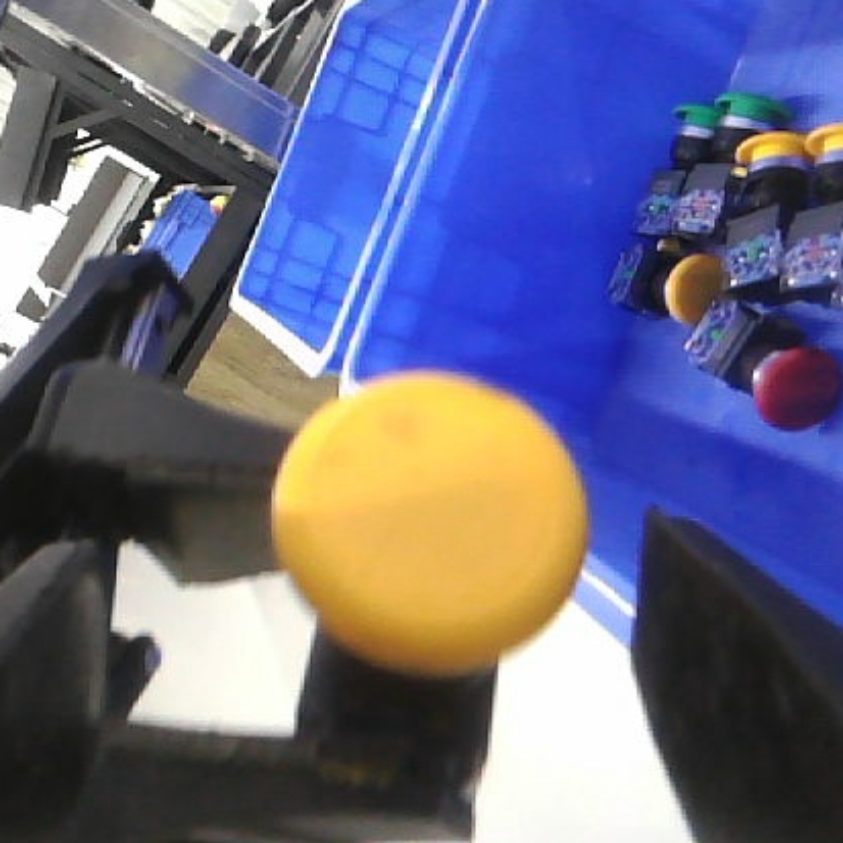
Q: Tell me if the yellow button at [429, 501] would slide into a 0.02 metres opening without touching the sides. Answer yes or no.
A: no
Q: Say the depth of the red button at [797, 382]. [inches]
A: 16.9 inches
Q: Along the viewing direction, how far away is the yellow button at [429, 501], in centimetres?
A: 11.8 centimetres
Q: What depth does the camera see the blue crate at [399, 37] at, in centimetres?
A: 93.9 centimetres
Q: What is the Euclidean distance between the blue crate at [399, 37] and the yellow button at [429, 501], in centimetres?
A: 87.3 centimetres
